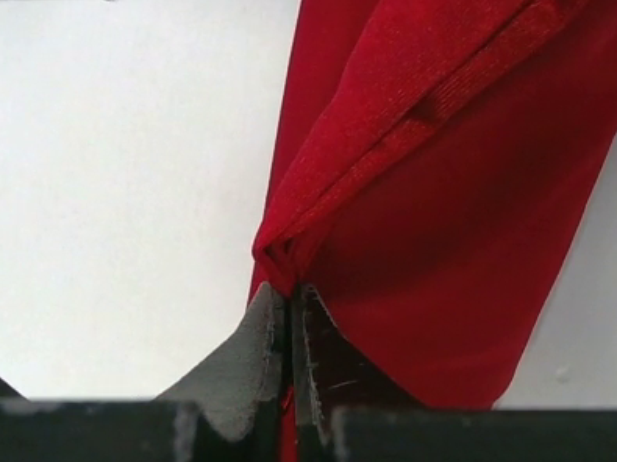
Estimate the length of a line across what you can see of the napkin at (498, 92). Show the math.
Actual span ≈ 9.0 cm
Edges: (299, 11), (611, 139)
Apparent span = √((611 - 299)² + (139 - 11)²) = 337 px
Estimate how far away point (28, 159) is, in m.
0.25
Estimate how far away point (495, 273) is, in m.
0.15
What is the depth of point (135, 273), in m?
0.23
